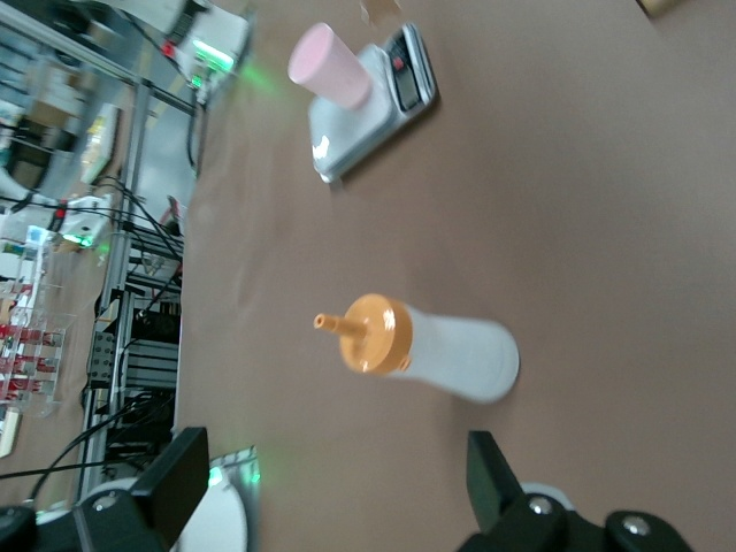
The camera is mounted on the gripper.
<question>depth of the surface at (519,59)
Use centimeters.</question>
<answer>46.9 centimeters</answer>
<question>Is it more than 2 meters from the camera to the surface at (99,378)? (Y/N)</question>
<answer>N</answer>
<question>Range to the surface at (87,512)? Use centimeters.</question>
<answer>10.1 centimeters</answer>
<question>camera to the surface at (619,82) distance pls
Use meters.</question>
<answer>0.387 meters</answer>
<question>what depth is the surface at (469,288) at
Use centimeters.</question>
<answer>44.3 centimeters</answer>
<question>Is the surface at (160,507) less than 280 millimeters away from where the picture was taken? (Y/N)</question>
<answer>Y</answer>
